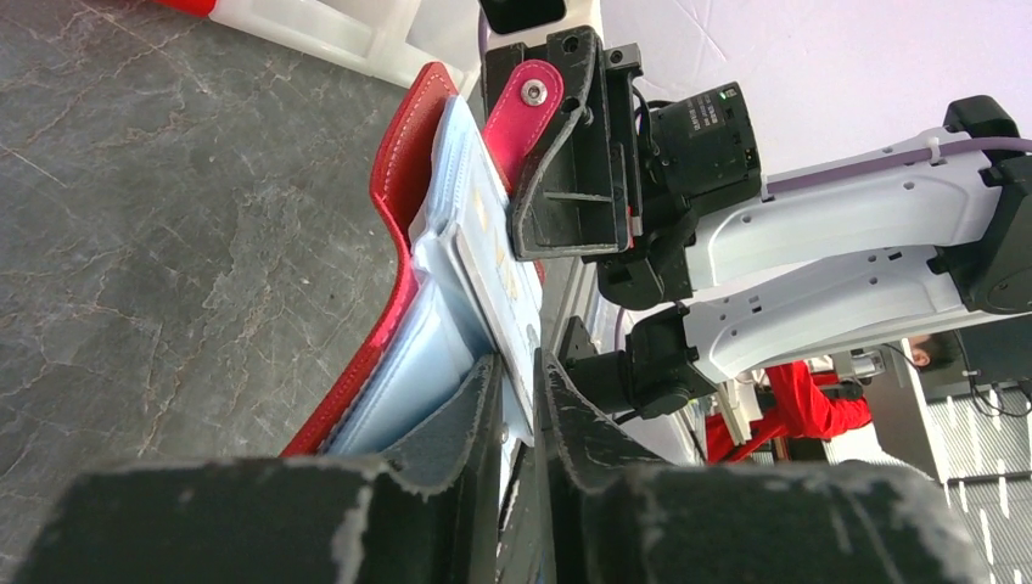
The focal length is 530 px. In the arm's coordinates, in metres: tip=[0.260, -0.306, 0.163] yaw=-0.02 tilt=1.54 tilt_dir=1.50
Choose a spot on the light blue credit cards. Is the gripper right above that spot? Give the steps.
Light blue credit cards: pixel (469, 260)
Where the gripper would land: (204, 457)
Gap right in the image: about -0.036 m, after correcting for the viewing angle (in raw pixels, the point is right of the landing spot)
Gap up in the image: about 0.007 m
Image right, in the arm's axes = (cos(yaw), sin(yaw)) = (cos(-0.02), sin(-0.02)) = (1.000, -0.020)
Image up, in the arm's axes = (-sin(yaw), cos(yaw)) = (0.020, 1.000)
Move = gap right * image right + gap up * image up = -0.036 * (1.000, -0.020) + 0.007 * (0.020, 1.000) = (-0.036, 0.008) m
Goal = tip + move = (0.260, -0.306) + (-0.036, 0.008) = (0.224, -0.298) m
Distance to move = sqrt((-0.036)^2 + 0.008^2) = 0.037 m
Lined up (within 0.02 m)? 0.037 >= 0.02, so no
